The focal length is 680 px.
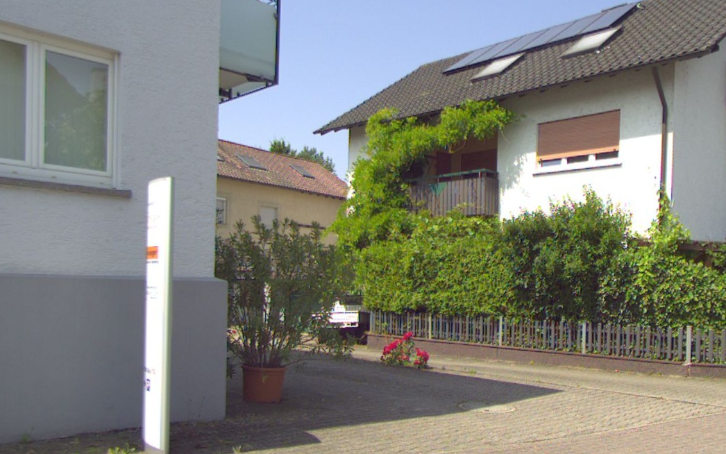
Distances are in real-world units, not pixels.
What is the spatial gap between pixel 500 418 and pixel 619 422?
4.38ft

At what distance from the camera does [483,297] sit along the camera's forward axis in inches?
640

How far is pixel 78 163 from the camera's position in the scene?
23.5 feet

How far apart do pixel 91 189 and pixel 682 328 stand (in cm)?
1090

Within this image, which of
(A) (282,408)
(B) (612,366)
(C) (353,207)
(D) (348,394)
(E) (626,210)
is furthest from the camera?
(C) (353,207)

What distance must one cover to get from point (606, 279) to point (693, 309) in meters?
1.74

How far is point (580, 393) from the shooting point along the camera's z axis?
31.5ft

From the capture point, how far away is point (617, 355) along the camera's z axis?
13.6 meters

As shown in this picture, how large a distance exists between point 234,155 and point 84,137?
3068cm

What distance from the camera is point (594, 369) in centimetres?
1294

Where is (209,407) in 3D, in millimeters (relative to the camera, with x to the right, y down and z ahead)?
(-1652, 1867, 7304)

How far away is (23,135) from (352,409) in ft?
14.3

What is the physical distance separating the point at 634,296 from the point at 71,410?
1088 centimetres

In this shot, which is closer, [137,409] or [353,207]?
[137,409]

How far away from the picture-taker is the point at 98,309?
6633mm

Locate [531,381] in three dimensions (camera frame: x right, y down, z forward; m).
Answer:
(2.76, 2.42, 10.88)

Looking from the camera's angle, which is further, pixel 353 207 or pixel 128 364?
pixel 353 207

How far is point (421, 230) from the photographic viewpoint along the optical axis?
60.3ft

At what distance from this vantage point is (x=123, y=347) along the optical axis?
676 centimetres

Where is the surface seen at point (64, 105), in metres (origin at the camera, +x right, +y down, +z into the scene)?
(-2.99, -1.15, 7.13)

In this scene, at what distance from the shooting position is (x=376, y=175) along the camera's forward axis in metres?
21.7

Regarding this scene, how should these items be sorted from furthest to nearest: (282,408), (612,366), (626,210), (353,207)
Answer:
(353,207) → (626,210) → (612,366) → (282,408)

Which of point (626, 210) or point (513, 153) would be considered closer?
point (626, 210)
